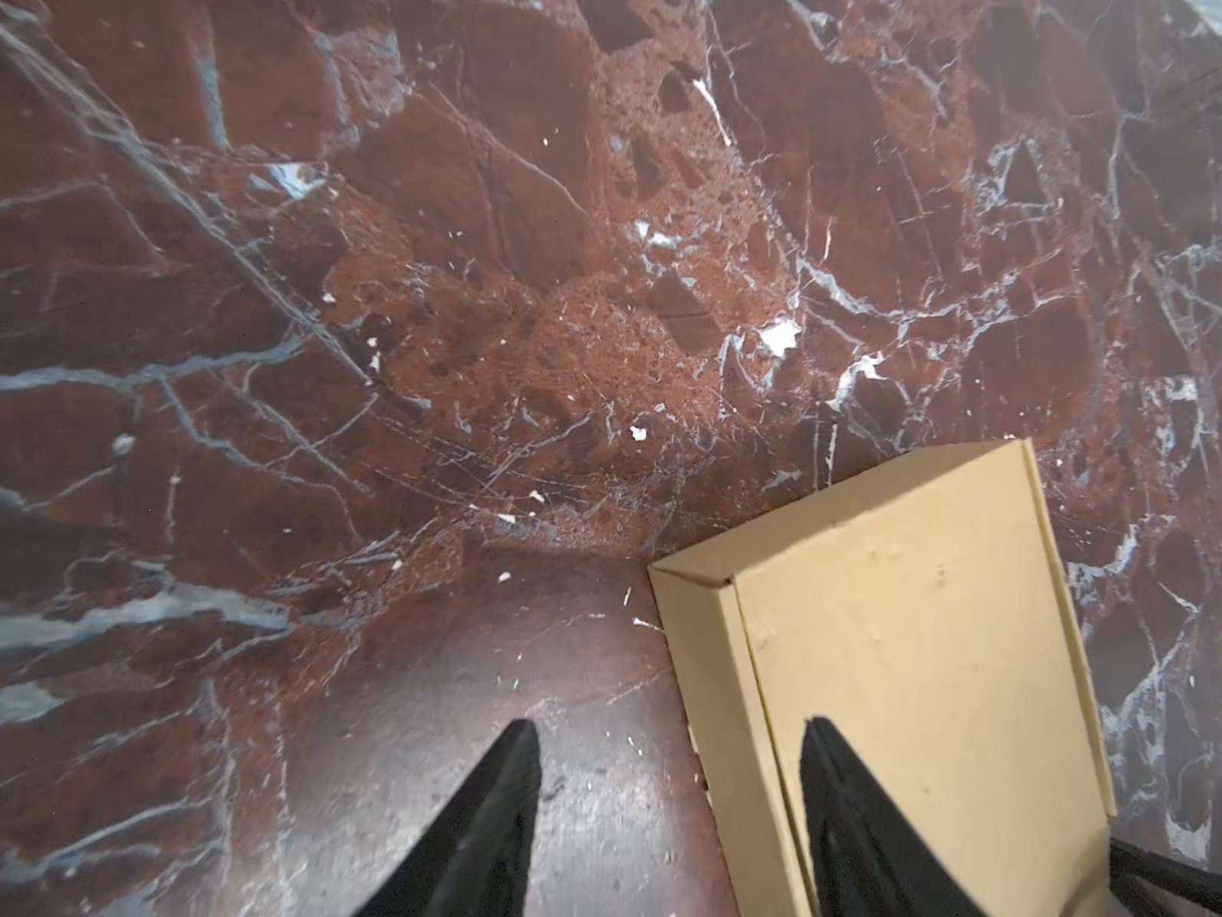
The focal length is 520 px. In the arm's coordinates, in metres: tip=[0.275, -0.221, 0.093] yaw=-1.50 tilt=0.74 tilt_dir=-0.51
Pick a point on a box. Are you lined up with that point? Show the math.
Box: at (880, 606)
Going straight down, the gripper lands at: (551, 655)
Offset right in the picture ≈ 0.091 m
Offset up in the picture ≈ 0.016 m
Picture right, in the arm's axes = (cos(yaw), sin(yaw)) = (cos(-1.50), sin(-1.50)) = (0.071, -0.997)
Picture up, in the arm's axes = (-sin(yaw), cos(yaw)) = (0.997, 0.071)
Move = offset right × picture right + offset up × picture up = 0.091 × (0.071, -0.997) + 0.016 × (0.997, 0.071) = (0.022, -0.090) m
New position = tip + move = (0.275, -0.221) + (0.022, -0.090) = (0.297, -0.311) m
Distance to move = √(0.022² + (-0.090)²) = 0.093 m
Lined up (within 0.02 m)? 0.093 ≥ 0.02, so no
